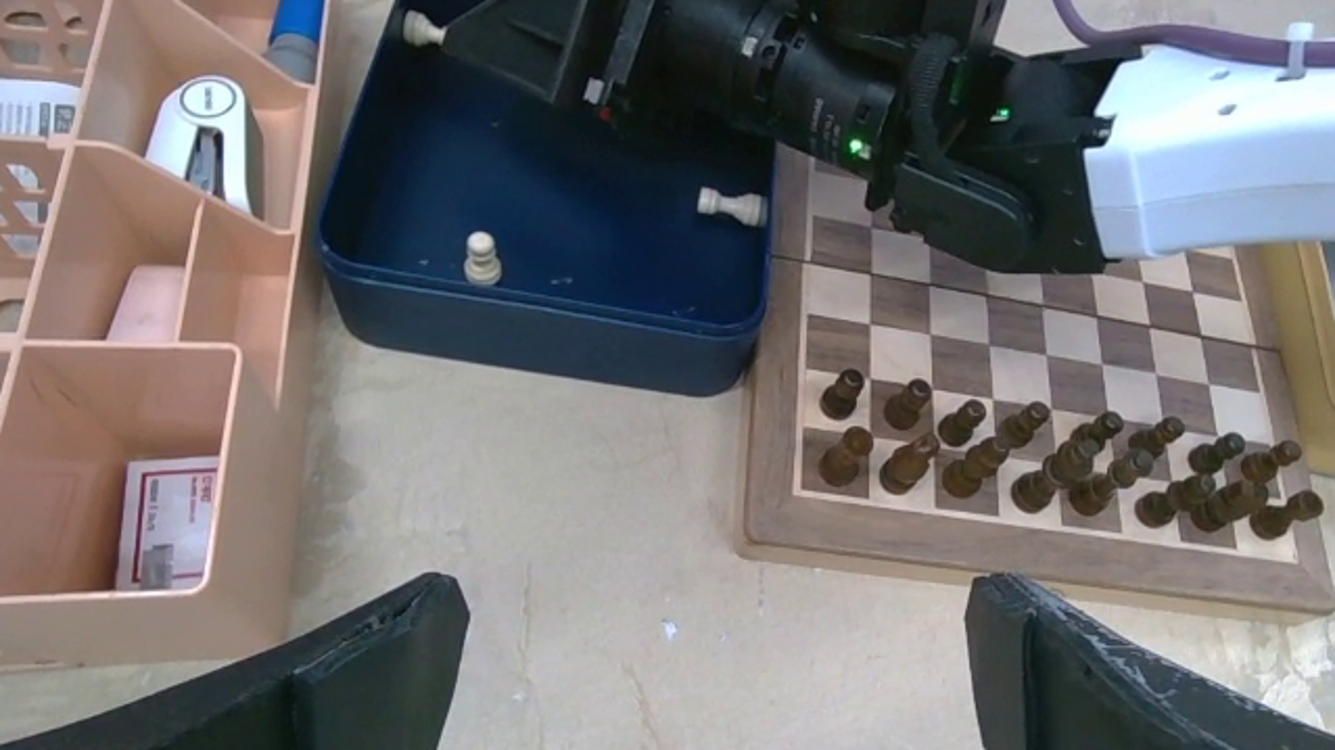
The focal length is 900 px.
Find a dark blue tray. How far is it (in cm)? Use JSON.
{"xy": [437, 186], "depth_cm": 43.4}
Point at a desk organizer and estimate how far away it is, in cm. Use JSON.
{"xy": [111, 13], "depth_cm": 33.1}
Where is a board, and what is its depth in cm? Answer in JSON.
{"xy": [1145, 339], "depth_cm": 46.6}
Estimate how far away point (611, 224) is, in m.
0.448
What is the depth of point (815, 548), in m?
0.378
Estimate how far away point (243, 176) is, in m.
0.355
